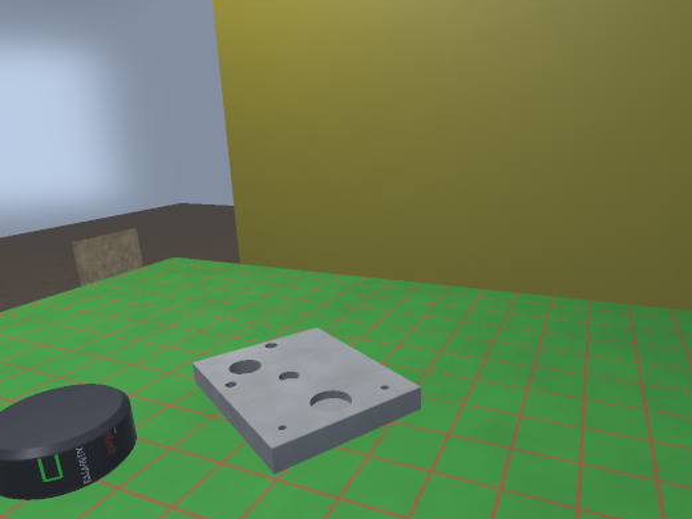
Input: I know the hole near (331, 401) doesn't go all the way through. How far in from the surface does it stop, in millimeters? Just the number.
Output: 6
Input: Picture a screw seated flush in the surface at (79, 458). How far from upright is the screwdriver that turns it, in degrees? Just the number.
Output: 90
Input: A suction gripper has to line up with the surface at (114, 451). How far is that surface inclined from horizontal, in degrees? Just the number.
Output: 90
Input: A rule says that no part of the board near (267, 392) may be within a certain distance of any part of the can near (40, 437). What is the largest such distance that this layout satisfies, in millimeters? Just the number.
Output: 59
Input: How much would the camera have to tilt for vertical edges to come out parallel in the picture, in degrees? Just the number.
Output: 14
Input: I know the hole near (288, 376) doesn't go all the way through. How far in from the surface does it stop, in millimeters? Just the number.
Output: 6
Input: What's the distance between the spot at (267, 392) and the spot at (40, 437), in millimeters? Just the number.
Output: 141
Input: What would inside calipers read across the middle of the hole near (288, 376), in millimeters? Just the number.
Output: 16
